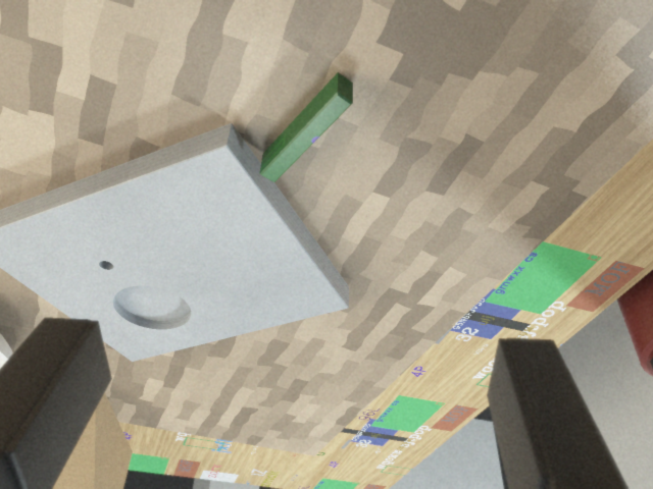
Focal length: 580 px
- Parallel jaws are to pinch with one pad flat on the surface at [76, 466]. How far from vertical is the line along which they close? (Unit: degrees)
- Approx. 40°
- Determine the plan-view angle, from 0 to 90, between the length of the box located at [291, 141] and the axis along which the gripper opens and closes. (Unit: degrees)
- Approx. 52°
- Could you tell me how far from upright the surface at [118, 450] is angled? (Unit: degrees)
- Approx. 0°
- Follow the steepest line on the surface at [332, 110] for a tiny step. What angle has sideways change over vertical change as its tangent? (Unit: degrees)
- Approx. 89°
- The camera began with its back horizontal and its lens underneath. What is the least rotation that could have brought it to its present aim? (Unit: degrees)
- Approx. 49°
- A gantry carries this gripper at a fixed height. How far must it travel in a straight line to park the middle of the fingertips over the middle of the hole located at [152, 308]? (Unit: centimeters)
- Approx. 20 cm
